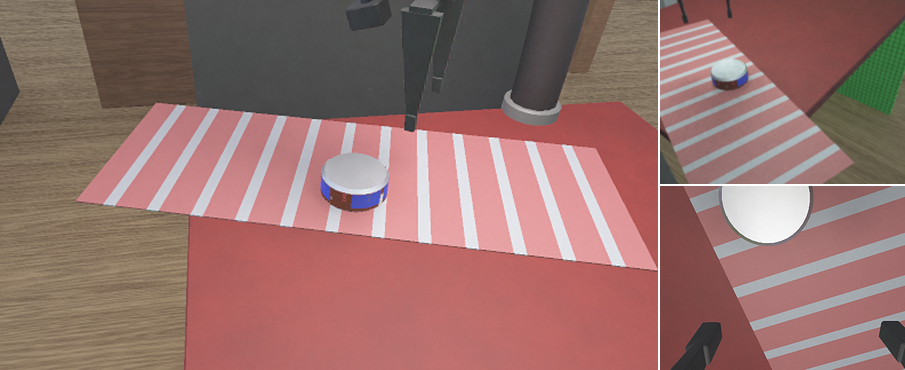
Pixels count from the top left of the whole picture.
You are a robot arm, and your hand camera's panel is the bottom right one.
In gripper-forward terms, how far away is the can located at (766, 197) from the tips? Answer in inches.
Approximately 3.5 in.
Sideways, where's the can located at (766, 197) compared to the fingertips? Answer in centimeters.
2.4 cm left.
